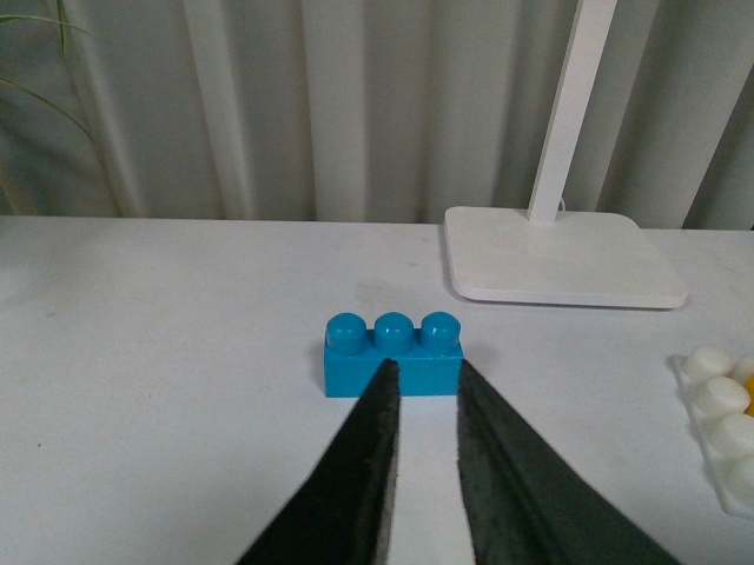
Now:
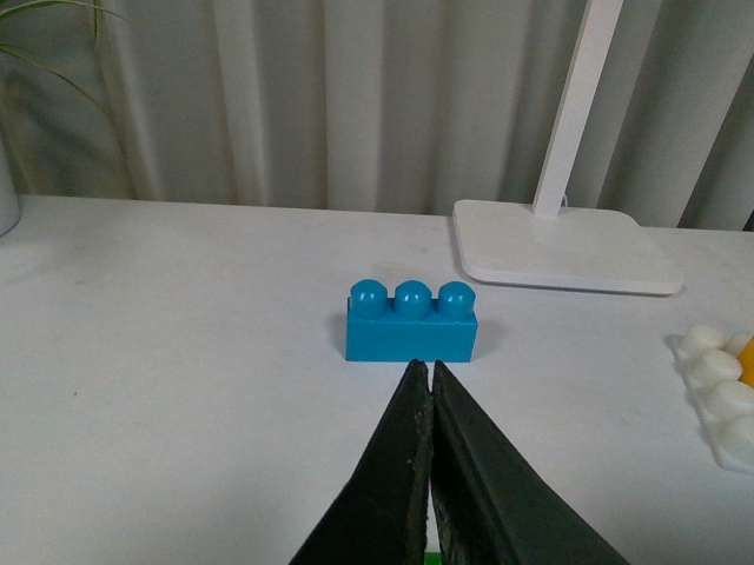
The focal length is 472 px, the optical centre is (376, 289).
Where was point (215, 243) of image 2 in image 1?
[194, 263]
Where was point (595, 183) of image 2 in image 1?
[595, 182]
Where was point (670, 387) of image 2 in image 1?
[672, 418]
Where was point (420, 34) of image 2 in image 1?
[404, 33]
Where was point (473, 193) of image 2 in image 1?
[466, 196]
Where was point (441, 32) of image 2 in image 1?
[426, 30]
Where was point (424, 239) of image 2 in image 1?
[414, 251]
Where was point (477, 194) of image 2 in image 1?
[471, 197]
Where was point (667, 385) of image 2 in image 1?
[668, 415]
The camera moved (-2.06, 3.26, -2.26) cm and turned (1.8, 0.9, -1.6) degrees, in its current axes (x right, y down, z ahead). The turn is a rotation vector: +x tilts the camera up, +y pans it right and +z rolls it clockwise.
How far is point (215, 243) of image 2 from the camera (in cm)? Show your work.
In image 1: (194, 263)
Lens distortion: small
Corrected for the turn = (194, 263) rotated by (-1.8, -0.9, 1.6) degrees = (186, 273)
Shift in y = 273 - 243 = 30 px
Pixels from centre = 273 - 289 = -16 px
Depth = (focal length * move down - pixels from centre * move ahead) / shift = (472 * 3.26 - (-16) * (-2.26)) / 30 = (1538.72 - 36.16) / 30 = 1502.56 / 30 = 50.1 cm
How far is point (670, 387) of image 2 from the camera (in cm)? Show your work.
In image 1: (672, 418)
Lens distortion: small
Corrected for the turn = (672, 418) rotated by (-1.8, -0.9, 1.6) degrees = (661, 441)
Shift in y = 441 - 387 = 54 px
Pixels from centre = 441 - 289 = 152 px
Depth = (focal length * move down - pixels from centre * move ahead) / shift = (472 * 3.26 - 152 * (-2.26)) / 54 = (1538.72 - (-343.52)) / 54 = 1882.24 / 54 = 34.9 cm
